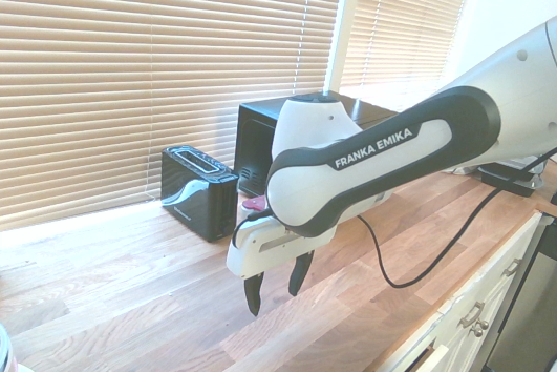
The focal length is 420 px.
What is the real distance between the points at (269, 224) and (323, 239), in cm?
13.6
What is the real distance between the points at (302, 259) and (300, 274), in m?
0.030
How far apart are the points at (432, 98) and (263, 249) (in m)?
0.326
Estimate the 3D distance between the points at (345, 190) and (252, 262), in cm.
22.7
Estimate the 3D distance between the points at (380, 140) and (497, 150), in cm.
10.0
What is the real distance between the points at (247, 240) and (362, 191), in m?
0.217
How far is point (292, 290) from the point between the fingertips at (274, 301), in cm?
4.0
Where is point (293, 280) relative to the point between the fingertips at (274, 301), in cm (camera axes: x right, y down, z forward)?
3.1, -3.1, 1.9
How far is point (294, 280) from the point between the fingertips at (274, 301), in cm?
4.8
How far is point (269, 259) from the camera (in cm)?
60.5
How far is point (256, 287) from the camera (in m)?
0.626
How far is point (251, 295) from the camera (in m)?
0.648
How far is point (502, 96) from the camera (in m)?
0.343
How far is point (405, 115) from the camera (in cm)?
37.2
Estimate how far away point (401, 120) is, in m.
0.373
